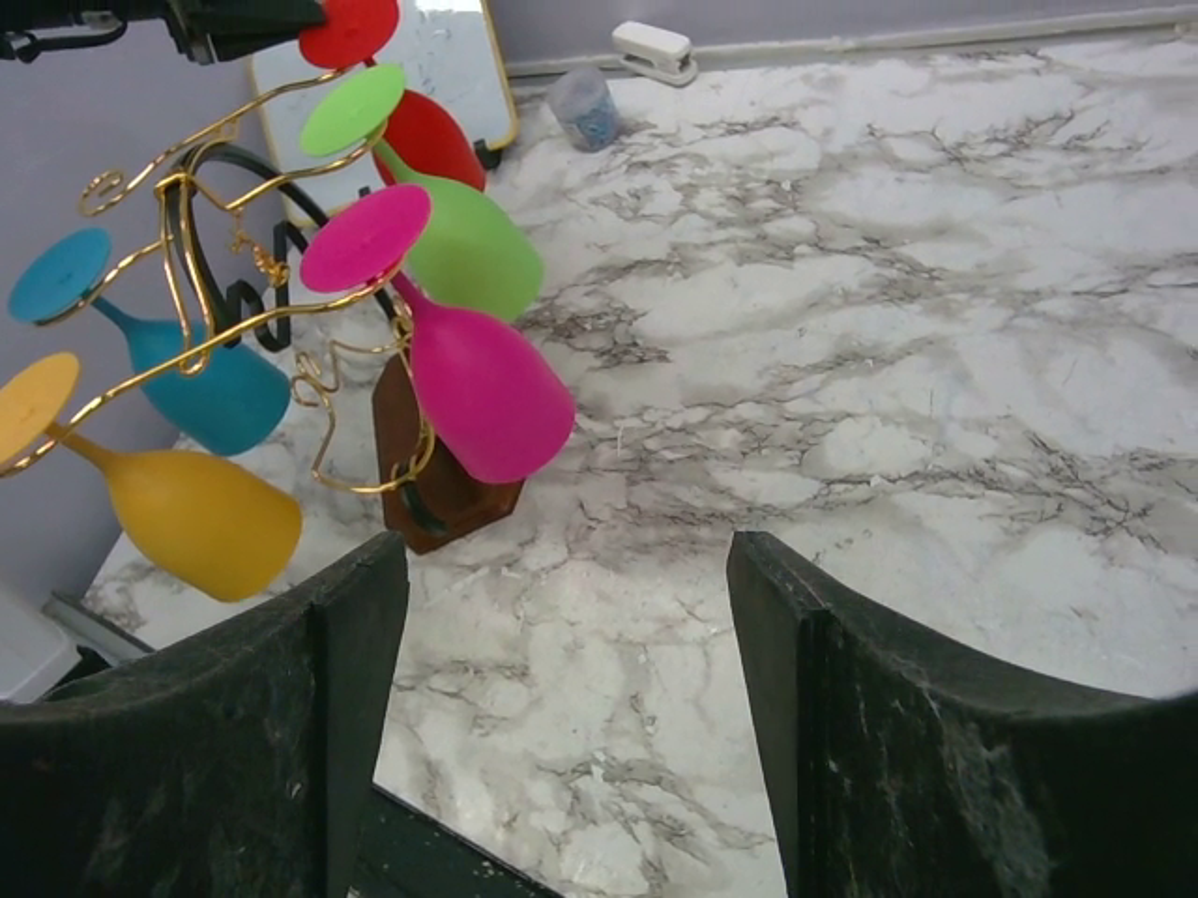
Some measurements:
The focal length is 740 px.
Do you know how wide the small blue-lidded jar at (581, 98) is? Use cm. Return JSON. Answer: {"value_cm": 5.4}
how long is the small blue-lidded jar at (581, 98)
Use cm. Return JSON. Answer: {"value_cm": 8.2}
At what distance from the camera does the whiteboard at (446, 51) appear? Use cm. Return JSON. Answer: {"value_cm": 77.0}
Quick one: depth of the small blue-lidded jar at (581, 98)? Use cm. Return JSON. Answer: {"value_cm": 70.9}
